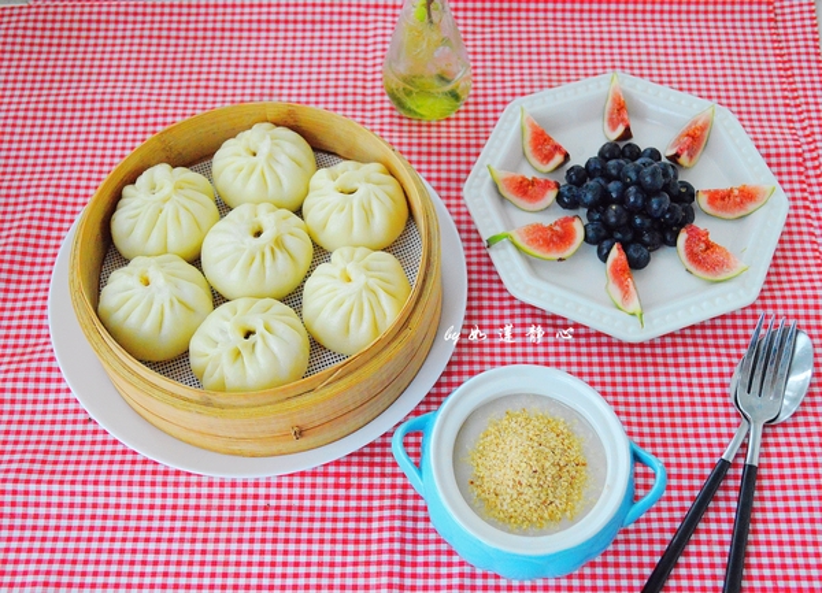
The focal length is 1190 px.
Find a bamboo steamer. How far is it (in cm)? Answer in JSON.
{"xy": [307, 396], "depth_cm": 72.8}
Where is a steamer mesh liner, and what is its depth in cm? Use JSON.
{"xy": [295, 299], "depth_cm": 81.8}
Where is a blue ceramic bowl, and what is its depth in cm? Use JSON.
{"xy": [455, 471], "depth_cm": 73.2}
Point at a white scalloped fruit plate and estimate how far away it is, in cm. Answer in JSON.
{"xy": [663, 267], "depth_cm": 85.9}
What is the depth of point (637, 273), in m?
0.856
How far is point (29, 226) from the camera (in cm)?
88.9
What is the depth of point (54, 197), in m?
0.904
